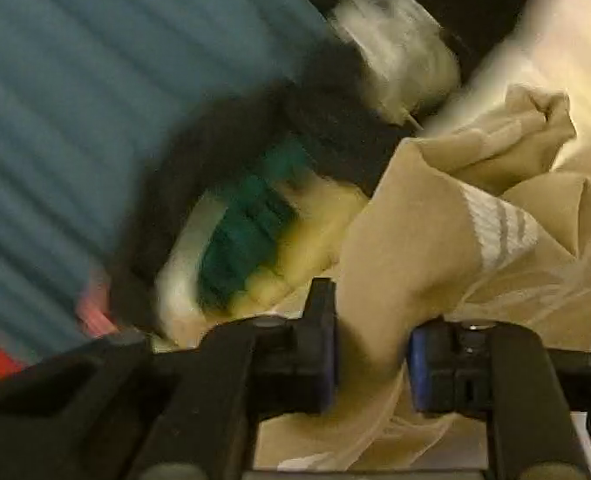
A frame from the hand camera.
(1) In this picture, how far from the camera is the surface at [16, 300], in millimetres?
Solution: About 1406 mm from the camera.
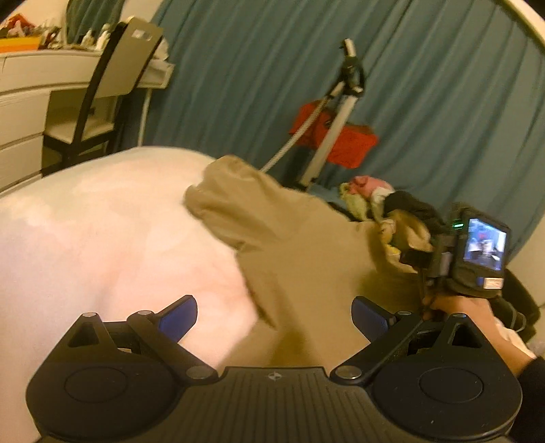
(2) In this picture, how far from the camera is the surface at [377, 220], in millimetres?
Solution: About 1106 mm from the camera.
